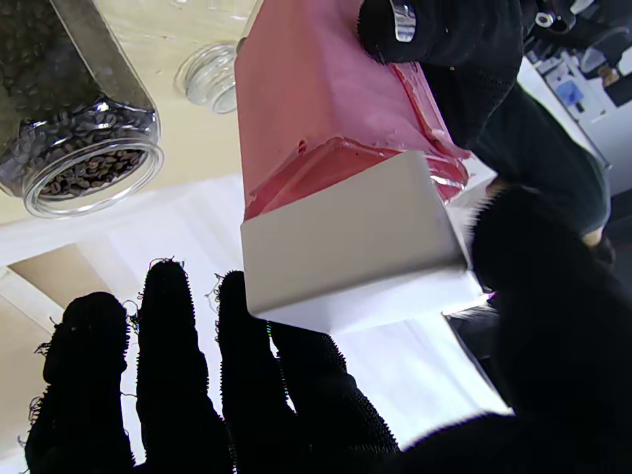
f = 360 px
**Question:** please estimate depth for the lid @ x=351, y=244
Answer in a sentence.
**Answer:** The distance from the camera to the lid @ x=351, y=244 is 0.094 m.

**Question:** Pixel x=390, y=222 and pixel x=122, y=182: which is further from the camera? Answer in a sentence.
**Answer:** Ranking pixel x=390, y=222 and pixel x=122, y=182 by depth, the farther comes out as pixel x=122, y=182.

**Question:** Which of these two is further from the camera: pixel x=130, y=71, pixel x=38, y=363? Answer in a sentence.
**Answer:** From the camera's viewpoint, the farther of pixel x=130, y=71 and pixel x=38, y=363 is pixel x=38, y=363.

